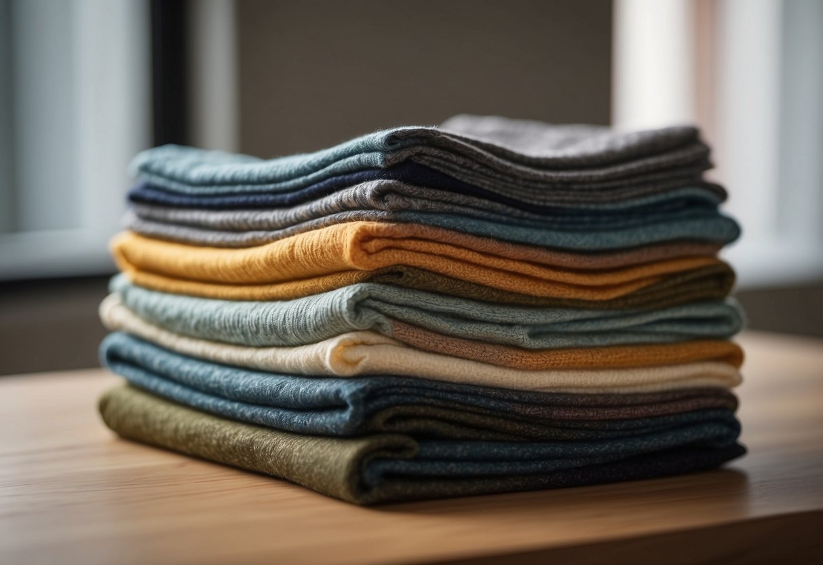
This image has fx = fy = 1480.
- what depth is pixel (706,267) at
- 31.9 in
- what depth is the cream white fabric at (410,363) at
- 28.0 in
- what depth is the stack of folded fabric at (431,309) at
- 28.3 in
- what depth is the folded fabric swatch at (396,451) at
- 27.8 in
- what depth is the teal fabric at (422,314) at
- 28.1 in
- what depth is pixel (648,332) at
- 31.2 in
